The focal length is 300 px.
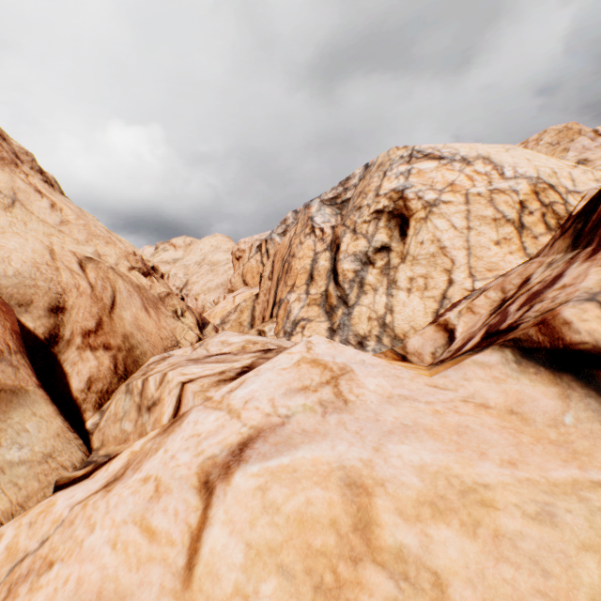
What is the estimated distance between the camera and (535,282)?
473 centimetres

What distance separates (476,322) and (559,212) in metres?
10.4

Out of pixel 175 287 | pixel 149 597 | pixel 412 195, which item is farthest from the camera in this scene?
pixel 175 287

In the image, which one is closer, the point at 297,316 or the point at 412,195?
the point at 412,195

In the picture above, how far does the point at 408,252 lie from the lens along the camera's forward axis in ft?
46.0

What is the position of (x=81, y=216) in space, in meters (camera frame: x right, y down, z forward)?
(-8.56, -3.28, 11.73)

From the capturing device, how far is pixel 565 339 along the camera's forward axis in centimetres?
301

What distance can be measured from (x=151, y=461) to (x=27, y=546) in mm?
1531

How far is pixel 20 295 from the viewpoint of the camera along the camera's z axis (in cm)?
707

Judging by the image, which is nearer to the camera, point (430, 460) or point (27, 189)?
point (430, 460)

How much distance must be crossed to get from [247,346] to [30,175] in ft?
35.0

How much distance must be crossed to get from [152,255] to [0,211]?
66548 millimetres

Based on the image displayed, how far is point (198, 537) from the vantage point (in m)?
2.61

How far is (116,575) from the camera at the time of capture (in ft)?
8.46

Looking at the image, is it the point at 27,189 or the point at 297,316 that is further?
the point at 297,316

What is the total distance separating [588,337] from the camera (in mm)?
2918

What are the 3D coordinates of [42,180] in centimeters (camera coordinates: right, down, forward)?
(-1091, -507, 1272)

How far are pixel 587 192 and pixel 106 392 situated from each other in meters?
17.8

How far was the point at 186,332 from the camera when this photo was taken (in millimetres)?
11688

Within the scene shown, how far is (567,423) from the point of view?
110 inches

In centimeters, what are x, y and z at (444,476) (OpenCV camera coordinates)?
(124, 151, 258)

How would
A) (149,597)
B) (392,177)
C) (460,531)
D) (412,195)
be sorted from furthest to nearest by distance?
(392,177)
(412,195)
(149,597)
(460,531)

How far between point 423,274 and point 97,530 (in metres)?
13.4
